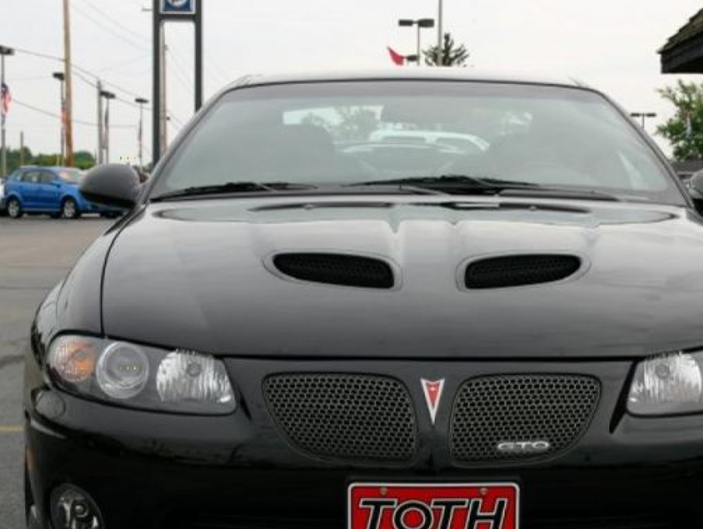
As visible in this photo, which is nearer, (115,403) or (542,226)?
(115,403)

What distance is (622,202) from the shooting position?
12.2 ft

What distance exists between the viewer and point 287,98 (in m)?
4.38

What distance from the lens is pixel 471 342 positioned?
2655 mm

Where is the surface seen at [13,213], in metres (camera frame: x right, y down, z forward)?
(-10.42, -1.57, 39.20)

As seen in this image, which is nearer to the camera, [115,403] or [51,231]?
[115,403]

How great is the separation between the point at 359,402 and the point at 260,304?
1.14ft

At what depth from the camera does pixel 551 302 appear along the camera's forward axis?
277cm

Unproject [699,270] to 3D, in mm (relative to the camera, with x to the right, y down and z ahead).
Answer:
(840, 15, 3000)

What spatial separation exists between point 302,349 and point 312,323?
7 cm

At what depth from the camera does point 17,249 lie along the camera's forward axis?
2082cm

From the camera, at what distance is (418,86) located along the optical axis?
14.4 ft

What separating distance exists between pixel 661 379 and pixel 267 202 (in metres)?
1.39

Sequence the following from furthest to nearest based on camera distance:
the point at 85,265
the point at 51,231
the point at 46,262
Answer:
the point at 51,231 > the point at 46,262 > the point at 85,265

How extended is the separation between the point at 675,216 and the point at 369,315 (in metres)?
1.24

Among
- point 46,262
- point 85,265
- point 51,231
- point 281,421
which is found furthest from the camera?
point 51,231

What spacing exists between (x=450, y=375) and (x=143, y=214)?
53.8 inches

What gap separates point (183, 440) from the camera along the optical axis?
261 cm

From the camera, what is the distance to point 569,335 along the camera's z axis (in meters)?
2.69

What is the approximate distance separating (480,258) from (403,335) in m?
0.39

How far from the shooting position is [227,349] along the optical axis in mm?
2692

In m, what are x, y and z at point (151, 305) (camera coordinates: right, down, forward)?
(-0.45, 0.09, 2.85)

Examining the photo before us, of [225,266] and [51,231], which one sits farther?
[51,231]
